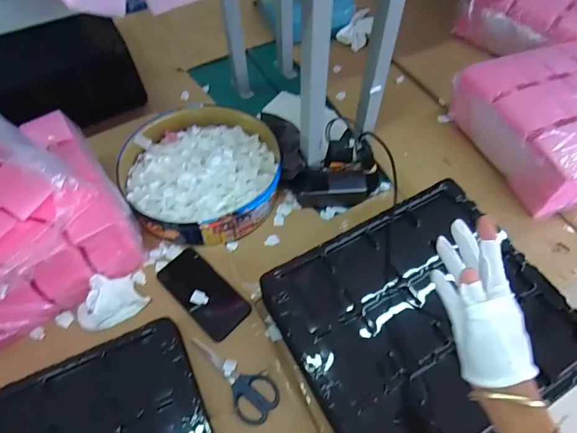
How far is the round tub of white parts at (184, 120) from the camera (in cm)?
76.6
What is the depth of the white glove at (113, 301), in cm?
64.7
